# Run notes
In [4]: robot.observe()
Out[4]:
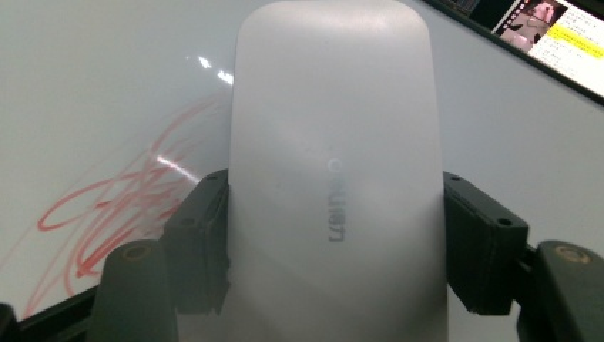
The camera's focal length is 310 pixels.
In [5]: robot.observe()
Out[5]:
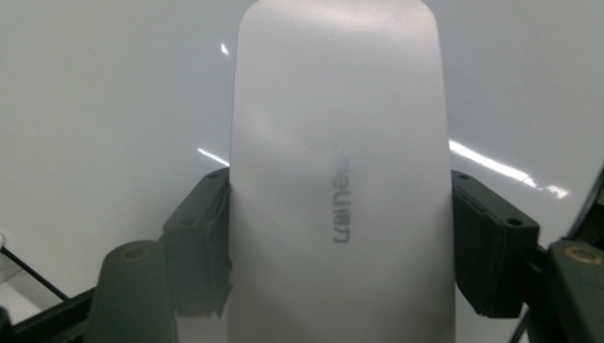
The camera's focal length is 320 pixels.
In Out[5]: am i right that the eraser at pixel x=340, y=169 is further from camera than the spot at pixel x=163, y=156 No.
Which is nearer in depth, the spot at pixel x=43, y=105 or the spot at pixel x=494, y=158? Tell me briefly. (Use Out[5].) The spot at pixel x=494, y=158, it seems.
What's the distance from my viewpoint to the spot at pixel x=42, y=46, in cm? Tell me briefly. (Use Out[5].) The depth is 19.8 cm.
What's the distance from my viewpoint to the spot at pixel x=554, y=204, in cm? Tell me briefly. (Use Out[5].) I'd say 13.0 cm.
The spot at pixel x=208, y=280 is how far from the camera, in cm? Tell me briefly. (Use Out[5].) 7.2 cm.
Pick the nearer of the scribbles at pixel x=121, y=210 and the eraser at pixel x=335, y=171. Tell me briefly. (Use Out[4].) The nearer one is the eraser.
